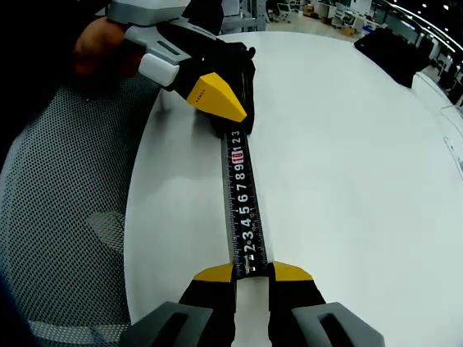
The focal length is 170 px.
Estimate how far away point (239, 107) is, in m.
0.14
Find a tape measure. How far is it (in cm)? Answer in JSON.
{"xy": [243, 218], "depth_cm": 12.1}
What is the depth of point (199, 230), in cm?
13.5
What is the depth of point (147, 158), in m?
0.17
